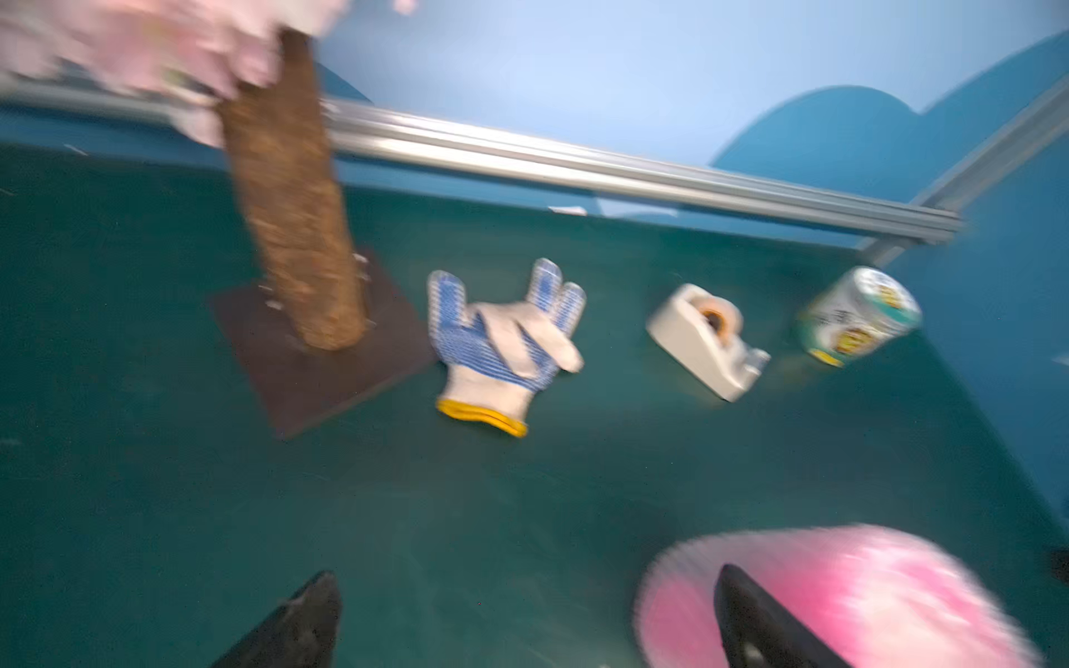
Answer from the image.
Question: To push the yellow cuff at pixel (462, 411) away from the white tape dispenser, which side of the yellow cuff does my hand go on, left or right, from the camera's view?
Answer: Right.

Question: In a mirrored, selfie-style preview of this shot, which way from the yellow cuff is the white tape dispenser: left or right?
Answer: Left.

